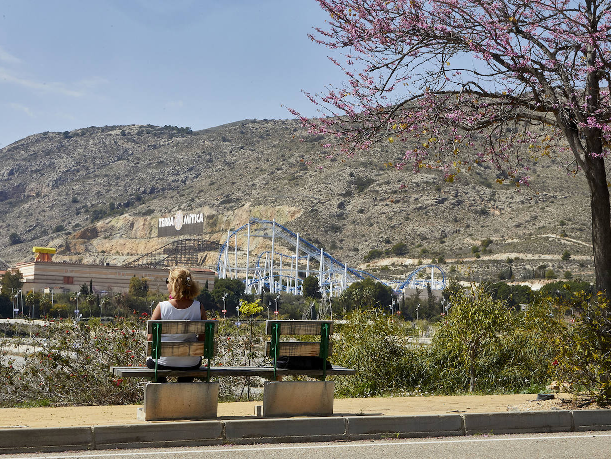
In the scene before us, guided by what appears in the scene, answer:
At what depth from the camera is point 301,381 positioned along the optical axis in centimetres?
677

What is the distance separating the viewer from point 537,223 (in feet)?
242

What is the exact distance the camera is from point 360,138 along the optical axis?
1050cm

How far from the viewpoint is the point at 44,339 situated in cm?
1194

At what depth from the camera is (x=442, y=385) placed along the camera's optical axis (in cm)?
1123

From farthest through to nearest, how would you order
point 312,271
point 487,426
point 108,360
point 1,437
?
1. point 312,271
2. point 108,360
3. point 487,426
4. point 1,437

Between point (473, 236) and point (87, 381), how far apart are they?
71.7m

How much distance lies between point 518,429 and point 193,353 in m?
3.20

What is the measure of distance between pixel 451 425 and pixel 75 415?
3.72 metres

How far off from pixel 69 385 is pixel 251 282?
63.6m

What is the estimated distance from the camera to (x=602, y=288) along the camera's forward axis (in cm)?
813

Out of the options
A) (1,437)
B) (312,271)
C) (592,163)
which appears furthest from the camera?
(312,271)

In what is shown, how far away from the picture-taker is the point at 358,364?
1156 cm

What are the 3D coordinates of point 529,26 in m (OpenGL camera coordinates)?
(3.08, 2.79, -9.70)

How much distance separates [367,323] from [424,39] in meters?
4.78

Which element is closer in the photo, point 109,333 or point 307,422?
point 307,422

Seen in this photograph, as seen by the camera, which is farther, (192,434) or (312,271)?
(312,271)

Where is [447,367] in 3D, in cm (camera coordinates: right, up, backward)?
(229, -223, -1141)

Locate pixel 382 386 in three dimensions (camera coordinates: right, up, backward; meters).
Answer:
(1.24, -2.54, -11.39)

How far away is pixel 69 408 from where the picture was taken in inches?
310

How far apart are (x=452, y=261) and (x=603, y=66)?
6594 centimetres

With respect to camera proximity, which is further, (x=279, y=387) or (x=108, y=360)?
(x=108, y=360)

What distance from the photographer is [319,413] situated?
6935 millimetres
